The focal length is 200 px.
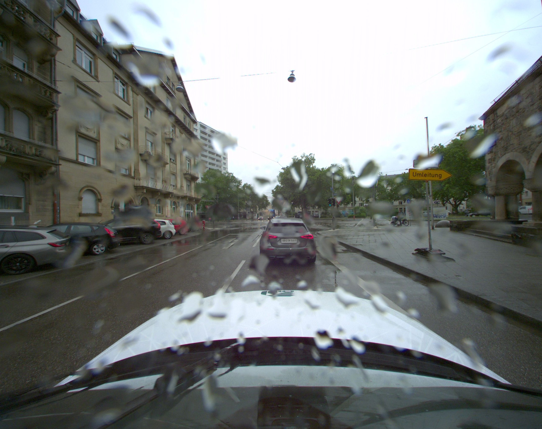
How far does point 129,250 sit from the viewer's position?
35.7 ft

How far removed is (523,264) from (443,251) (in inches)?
68.9

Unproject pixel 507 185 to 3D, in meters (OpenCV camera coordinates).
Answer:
(12.49, -1.48, 10.89)

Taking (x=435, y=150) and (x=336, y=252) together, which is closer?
(x=435, y=150)

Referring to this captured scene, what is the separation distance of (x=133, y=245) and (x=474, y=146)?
622 inches

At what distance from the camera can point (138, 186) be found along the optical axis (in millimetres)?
20339

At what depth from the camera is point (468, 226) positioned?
11.5 m

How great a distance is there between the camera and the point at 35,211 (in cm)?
1191

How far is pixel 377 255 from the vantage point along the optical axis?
6901 mm

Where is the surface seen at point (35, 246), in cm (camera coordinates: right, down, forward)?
(-779, 105, 661)

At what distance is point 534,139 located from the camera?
8.39m

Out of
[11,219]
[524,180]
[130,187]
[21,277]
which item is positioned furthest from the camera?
[130,187]

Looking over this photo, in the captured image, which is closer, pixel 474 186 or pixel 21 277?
pixel 474 186

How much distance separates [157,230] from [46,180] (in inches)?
276

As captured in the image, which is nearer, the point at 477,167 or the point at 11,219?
the point at 477,167

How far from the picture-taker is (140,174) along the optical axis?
21496 millimetres

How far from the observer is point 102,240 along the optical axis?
9.43 metres

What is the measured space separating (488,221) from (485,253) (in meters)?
7.39

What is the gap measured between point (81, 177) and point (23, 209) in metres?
3.83

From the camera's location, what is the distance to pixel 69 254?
7.19m

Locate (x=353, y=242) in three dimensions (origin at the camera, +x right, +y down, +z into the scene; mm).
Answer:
(3928, 1436, 10113)

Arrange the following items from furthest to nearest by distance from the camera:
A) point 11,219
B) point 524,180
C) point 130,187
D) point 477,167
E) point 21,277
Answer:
point 130,187
point 11,219
point 524,180
point 21,277
point 477,167

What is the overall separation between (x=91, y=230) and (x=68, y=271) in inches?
120
